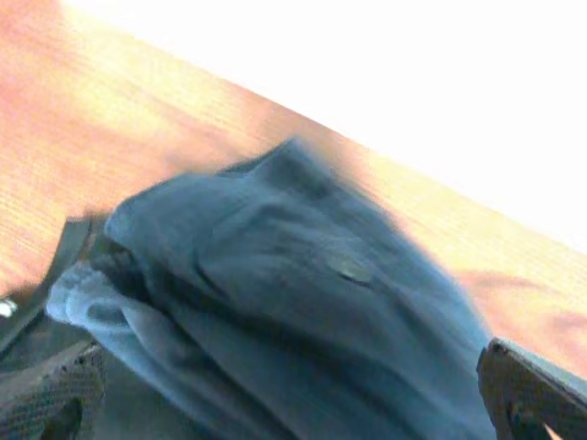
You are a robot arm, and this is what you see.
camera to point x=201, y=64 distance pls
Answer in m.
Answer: 0.424 metres
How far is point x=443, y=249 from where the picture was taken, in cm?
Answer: 39.1 centimetres
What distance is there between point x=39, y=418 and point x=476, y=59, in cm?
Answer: 33.5 centimetres
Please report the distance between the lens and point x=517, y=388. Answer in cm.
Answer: 7.8 centimetres
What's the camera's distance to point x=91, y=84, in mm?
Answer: 394 millimetres
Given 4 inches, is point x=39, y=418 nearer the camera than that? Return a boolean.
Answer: true
